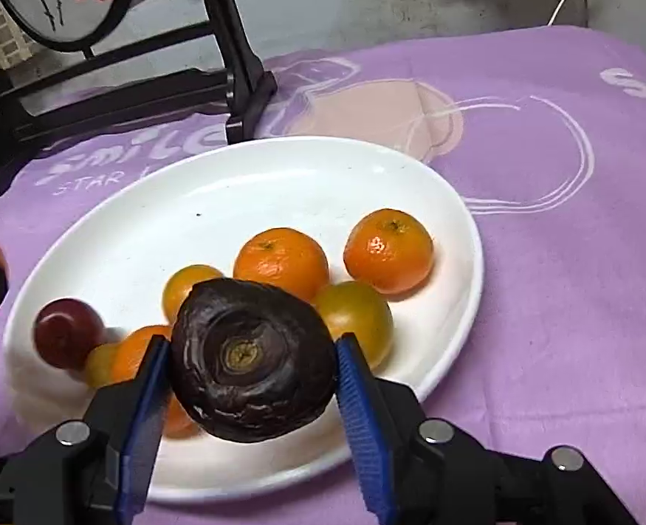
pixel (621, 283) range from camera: 19.1 cm
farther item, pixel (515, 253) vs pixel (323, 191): Pixel (323, 191)
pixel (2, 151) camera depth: 46.7 cm
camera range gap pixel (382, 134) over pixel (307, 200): 4.7 cm
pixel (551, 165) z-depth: 26.9 cm
